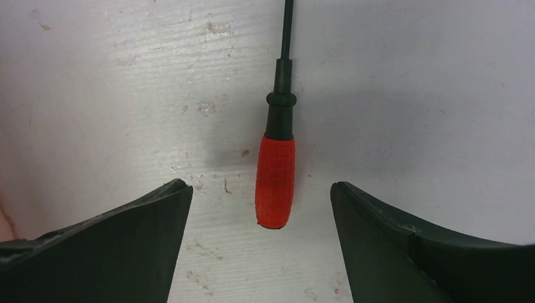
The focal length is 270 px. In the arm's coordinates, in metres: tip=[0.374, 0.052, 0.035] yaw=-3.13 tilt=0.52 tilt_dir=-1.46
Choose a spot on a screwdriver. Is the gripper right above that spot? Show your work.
Screwdriver: pixel (276, 172)
Spot straight below the gripper: (260, 178)
Gap right in the picture ≈ 0.009 m
Gap up in the picture ≈ 0.005 m
Picture right, in the arm's axes = (cos(yaw), sin(yaw)) = (cos(-3.13), sin(-3.13)) = (-1.000, -0.012)
Picture up, in the arm's axes = (-sin(yaw), cos(yaw)) = (0.012, -1.000)
Move = gap right × picture right + gap up × picture up = 0.009 × (-1.000, -0.012) + 0.005 × (0.012, -1.000) = (-0.009, -0.005) m
New position = tip + move = (0.374, 0.052) + (-0.009, -0.005) = (0.365, 0.047) m
Length of the move = √((-0.009)² + (-0.005)²) = 0.010 m
Lined up (within 0.02 m)? 0.010 < 0.02, so yes
